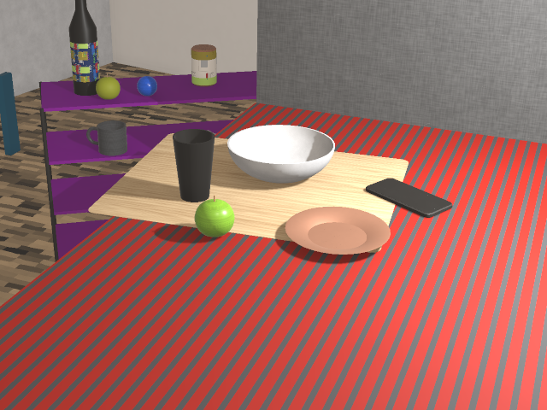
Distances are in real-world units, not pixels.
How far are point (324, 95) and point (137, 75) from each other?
3.548 m

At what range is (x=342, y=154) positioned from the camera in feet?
5.517

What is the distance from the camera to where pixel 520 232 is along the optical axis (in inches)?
54.75

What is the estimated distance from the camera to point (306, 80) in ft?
6.334

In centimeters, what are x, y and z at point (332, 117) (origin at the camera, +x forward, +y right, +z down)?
(187.6, 12.8, -19.2)

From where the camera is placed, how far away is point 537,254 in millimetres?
1323

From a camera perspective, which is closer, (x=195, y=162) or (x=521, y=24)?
(x=195, y=162)

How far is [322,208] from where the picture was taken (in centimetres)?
142.1

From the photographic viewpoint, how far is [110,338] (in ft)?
3.597

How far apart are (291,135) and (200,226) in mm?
390

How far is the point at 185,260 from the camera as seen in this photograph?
1284 millimetres

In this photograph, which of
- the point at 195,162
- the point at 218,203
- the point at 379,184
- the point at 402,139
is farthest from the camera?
the point at 402,139

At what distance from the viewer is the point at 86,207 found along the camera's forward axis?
98.15 inches

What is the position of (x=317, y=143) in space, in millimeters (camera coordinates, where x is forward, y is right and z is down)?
(1622, 83, -116)

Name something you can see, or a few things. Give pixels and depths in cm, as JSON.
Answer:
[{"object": "bowl", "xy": [280, 150], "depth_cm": 164.5}, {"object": "cup", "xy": [194, 163], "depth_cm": 142.9}]

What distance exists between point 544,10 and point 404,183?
1.581 ft

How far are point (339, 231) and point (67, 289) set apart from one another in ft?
1.432

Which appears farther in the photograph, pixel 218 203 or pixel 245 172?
pixel 245 172
